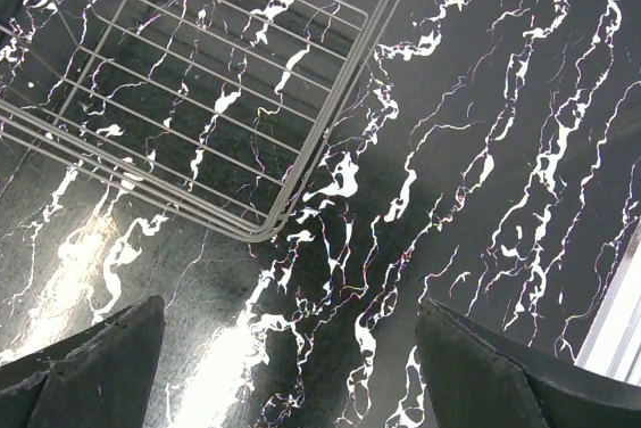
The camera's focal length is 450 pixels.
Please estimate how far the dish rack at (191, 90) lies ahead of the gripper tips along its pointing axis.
27.8 centimeters.
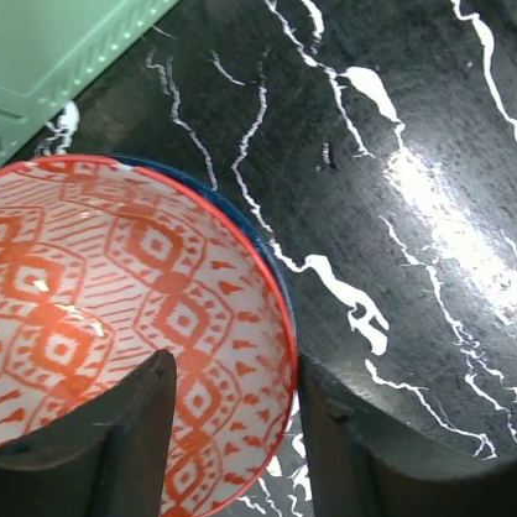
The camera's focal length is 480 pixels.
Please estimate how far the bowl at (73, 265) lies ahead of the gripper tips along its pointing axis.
3.9 centimeters.
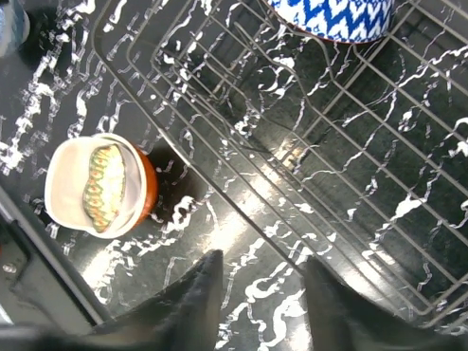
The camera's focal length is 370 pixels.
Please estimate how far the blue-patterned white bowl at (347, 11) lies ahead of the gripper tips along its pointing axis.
20.6 centimeters.
